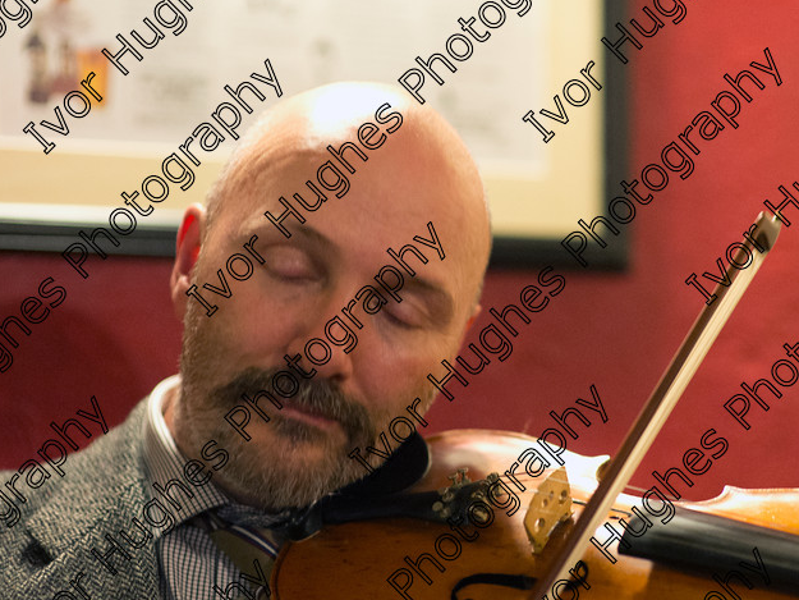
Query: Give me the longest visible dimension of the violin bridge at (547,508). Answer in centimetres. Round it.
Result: approx. 4 cm
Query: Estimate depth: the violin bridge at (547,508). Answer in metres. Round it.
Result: approx. 0.56 m
